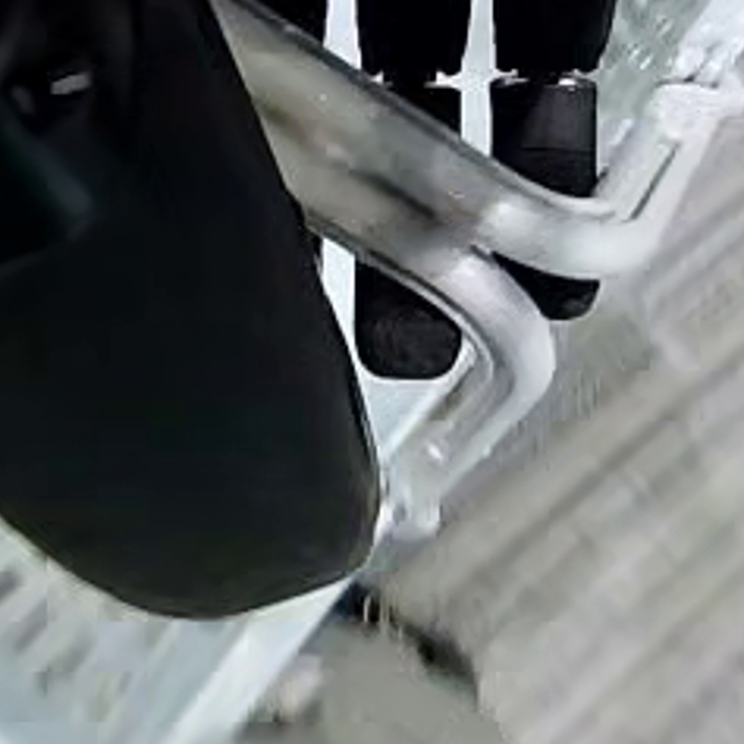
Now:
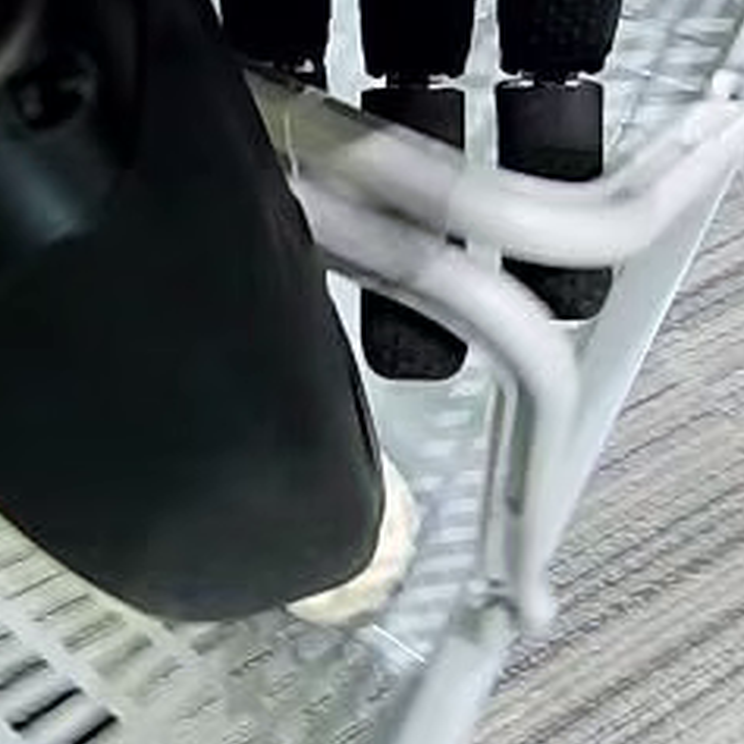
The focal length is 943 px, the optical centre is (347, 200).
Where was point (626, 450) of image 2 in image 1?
hidden
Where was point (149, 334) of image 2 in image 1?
on the gripper
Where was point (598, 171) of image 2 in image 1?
on the gripper
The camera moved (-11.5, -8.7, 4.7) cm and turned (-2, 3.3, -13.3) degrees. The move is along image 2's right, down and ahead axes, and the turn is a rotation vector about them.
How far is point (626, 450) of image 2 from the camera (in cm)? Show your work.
Same point in image 1: hidden, so can't triangulate
Estimated depth ≈ 60.1 cm
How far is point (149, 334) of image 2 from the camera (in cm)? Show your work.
Same point in image 1: it moves with the camera, so can't triangulate
Estimated depth ≈ 6.5 cm
